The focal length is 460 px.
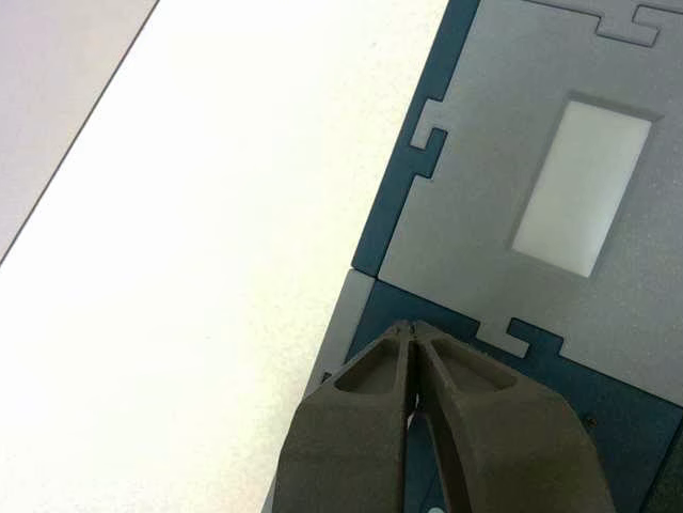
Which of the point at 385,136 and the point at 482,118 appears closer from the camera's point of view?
the point at 482,118

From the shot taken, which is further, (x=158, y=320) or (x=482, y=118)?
(x=158, y=320)

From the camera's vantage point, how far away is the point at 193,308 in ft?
0.962

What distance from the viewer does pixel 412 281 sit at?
0.154 meters

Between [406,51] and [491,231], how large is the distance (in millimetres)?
143

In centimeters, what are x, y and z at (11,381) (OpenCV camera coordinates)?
(-23.7, 9.0, 35.2)

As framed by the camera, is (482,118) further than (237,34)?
No

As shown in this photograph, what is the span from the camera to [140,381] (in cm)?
30.8

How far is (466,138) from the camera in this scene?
14.8 centimetres

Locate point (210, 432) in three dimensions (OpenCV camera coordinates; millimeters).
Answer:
(-78, 107, 287)

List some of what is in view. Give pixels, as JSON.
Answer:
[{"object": "white window", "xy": [583, 187]}]

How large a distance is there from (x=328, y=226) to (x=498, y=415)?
0.630 ft

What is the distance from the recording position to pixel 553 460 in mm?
67

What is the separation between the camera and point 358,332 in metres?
0.160

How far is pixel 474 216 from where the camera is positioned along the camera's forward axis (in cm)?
14.7

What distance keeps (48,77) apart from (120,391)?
7.87 inches

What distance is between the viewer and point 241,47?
0.284 meters
